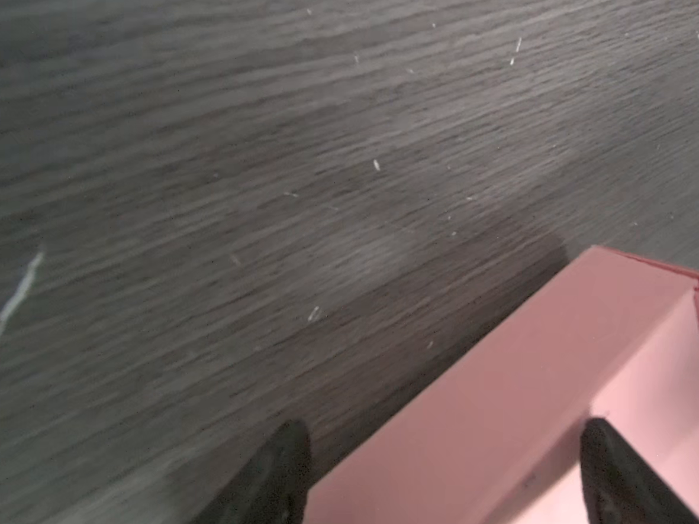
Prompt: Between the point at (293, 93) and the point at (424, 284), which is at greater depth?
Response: The point at (424, 284).

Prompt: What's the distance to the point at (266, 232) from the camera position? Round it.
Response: 11 centimeters.

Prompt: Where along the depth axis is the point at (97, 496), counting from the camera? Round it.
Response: 12 centimeters.

